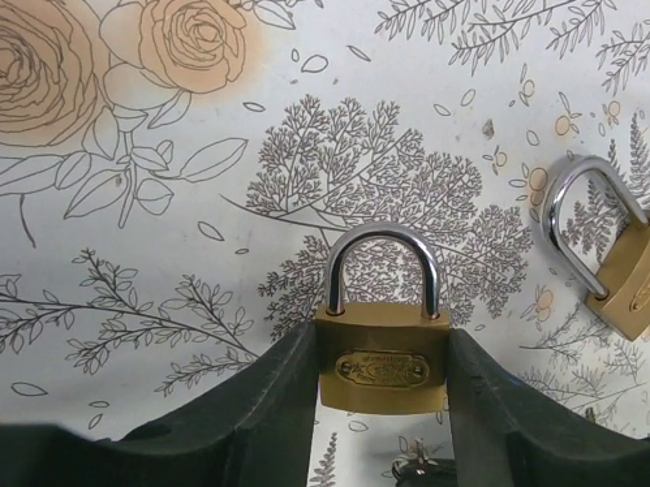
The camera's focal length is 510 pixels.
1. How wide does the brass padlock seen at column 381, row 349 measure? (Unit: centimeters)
3.6
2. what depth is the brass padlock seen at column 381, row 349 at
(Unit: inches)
5.5
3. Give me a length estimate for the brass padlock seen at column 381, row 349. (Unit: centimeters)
5.5
